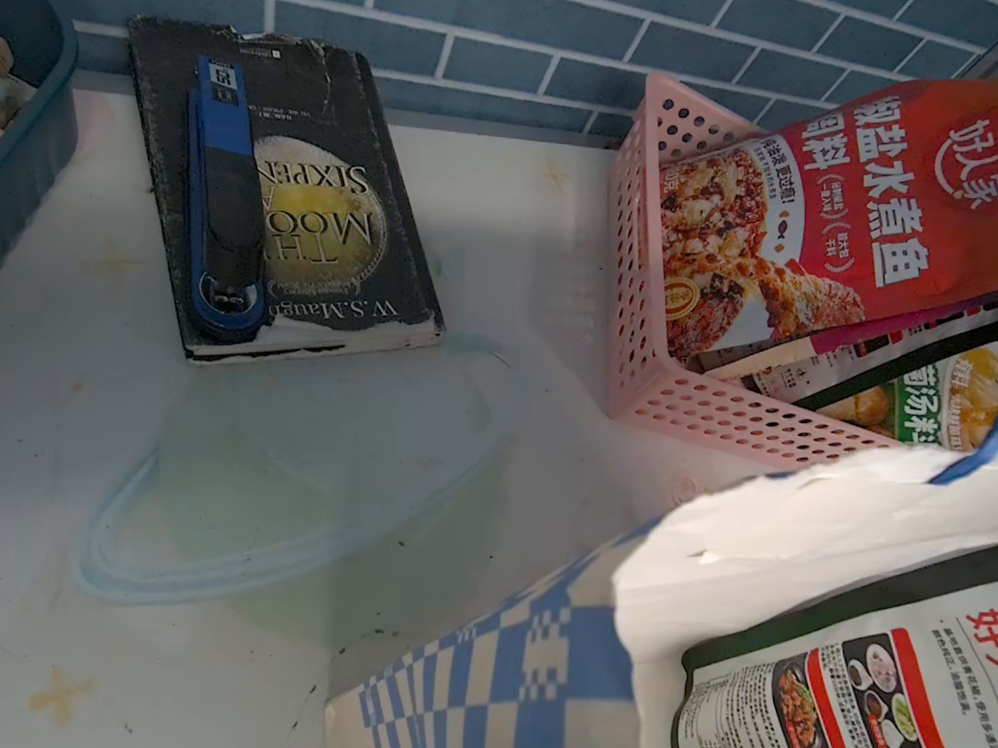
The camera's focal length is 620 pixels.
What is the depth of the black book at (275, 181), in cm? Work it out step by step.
Real size ≈ 14.8 cm
Edge pixels: (158, 204), (395, 159)
Apparent size = √((395 - 158)² + (204 - 159)²) = 241 px
Distance from the camera = focal length × real size / apparent size = 620 × 14.8 / 241 = 38.1 cm
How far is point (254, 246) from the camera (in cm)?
29.8
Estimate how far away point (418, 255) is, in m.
0.401
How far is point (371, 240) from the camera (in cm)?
39.0
